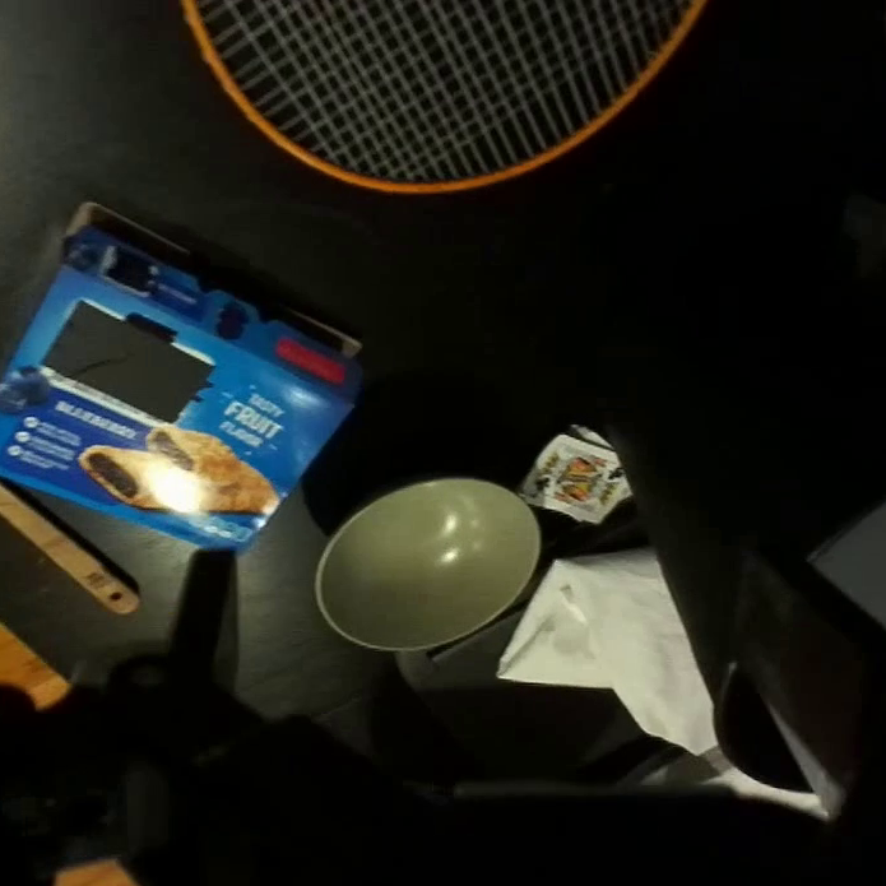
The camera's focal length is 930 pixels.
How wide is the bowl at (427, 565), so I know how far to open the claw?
16.8 centimetres
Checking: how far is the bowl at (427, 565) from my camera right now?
72.5 centimetres
